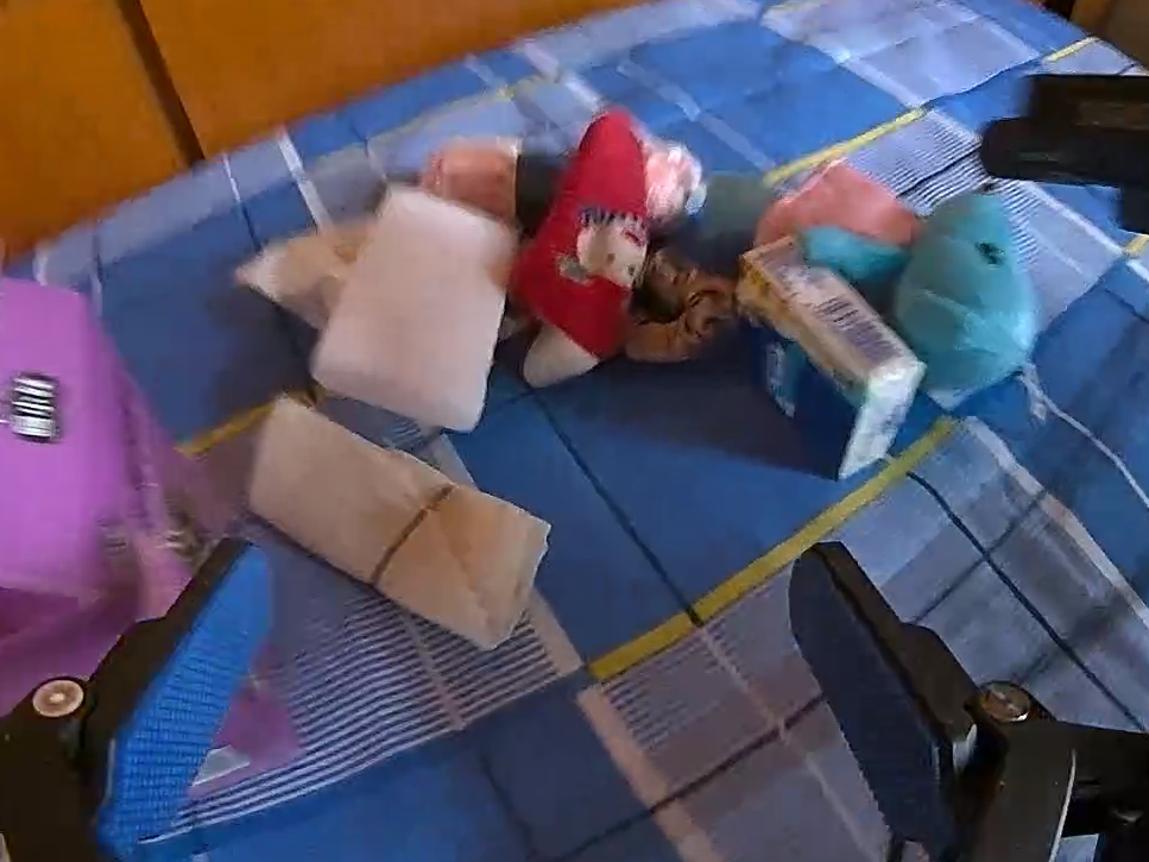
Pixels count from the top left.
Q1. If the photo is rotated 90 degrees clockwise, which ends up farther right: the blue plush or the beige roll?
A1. the blue plush

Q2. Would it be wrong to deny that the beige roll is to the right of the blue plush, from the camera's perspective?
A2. no

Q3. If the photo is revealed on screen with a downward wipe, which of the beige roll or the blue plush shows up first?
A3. the blue plush

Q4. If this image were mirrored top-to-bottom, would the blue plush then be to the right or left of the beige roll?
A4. right

